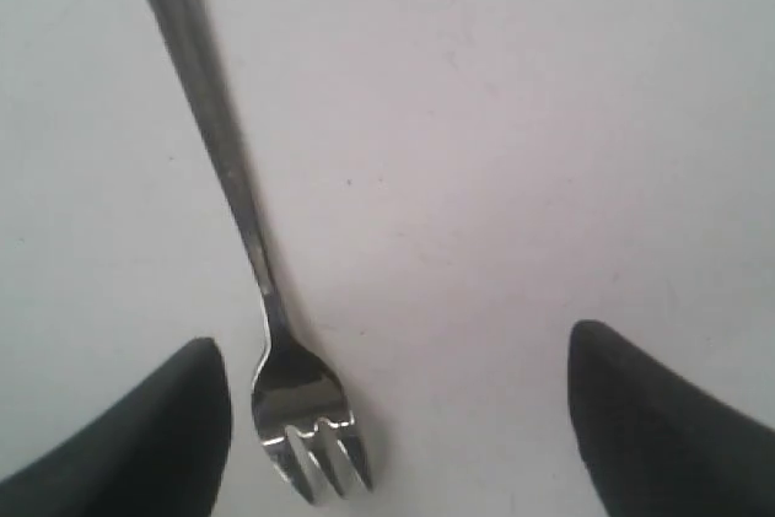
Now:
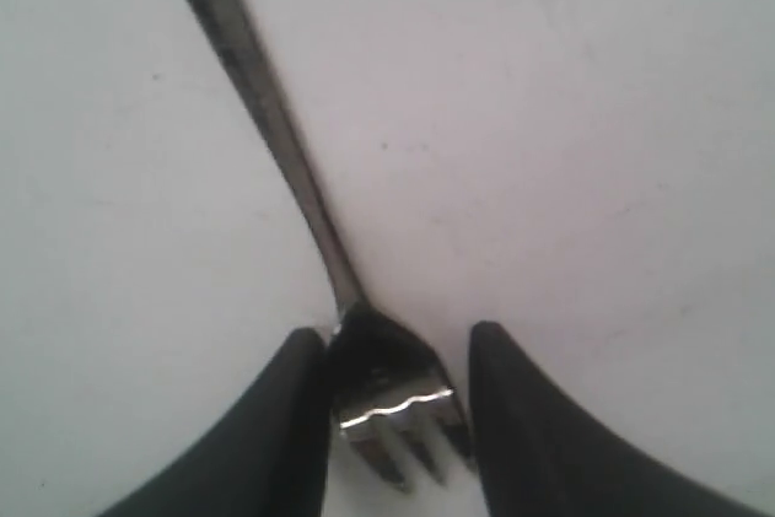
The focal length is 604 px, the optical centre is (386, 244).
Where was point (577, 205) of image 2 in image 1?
[483, 231]
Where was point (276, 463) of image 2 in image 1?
on the gripper
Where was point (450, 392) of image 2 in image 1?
on the gripper
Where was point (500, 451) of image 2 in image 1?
on the gripper
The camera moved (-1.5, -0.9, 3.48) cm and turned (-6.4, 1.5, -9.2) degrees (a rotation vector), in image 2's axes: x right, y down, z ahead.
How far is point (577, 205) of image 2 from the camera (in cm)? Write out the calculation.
Match in image 1: (483, 231)
Lens distortion: small
With the camera's turn undone = (483, 231) rotated by (6.4, -1.5, 9.2) degrees = (474, 178)
Shift in x = 474 - 577 = -103 px
Pixels from centre = 474 - 386 = 88 px
Depth = (focal length × move right - pixels from centre × move ahead) / shift = (604 × (-1.5) - 88 × 3.48) / (-103) = (-906 - 306.24) / (-103) = -1212.24 / (-103) = 11.8 cm
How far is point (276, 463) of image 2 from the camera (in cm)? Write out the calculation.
Match in image 1: it moves with the camera, so can't triangulate
Depth ≈ 7.9 cm
